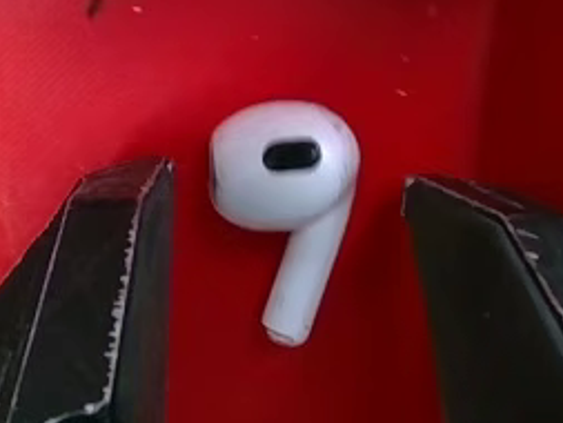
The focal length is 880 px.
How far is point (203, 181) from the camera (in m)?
0.11
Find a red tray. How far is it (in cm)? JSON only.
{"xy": [7, 32], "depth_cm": 10.3}
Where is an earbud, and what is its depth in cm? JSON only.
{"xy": [279, 192], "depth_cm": 9.9}
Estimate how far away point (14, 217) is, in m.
0.11
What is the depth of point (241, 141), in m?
0.10
